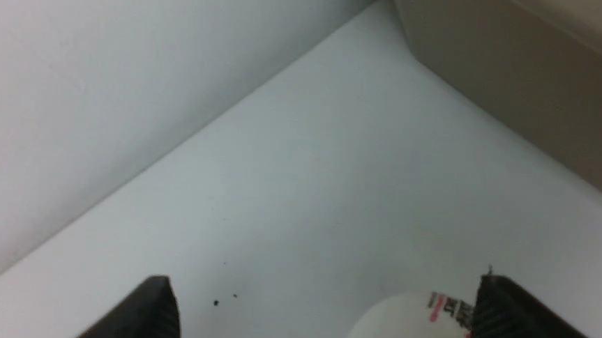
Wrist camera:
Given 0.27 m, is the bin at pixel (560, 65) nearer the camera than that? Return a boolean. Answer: true
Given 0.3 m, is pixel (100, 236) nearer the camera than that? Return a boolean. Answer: true
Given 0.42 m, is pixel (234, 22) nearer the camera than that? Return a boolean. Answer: true
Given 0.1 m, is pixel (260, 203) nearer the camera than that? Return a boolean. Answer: false
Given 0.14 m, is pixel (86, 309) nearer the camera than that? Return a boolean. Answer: false
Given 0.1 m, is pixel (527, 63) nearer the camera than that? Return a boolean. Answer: false
